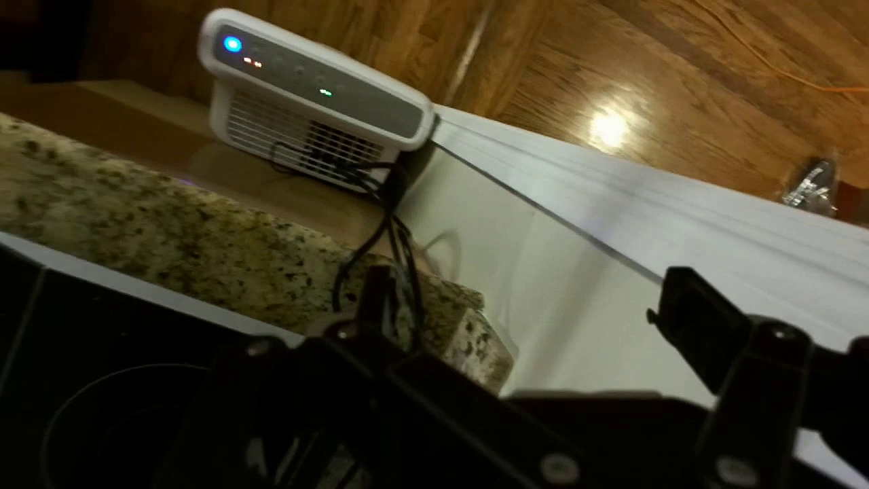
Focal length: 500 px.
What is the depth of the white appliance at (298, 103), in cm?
84.9
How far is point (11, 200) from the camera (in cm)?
42.5
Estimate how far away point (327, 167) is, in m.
1.00
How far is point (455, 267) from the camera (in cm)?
69.1
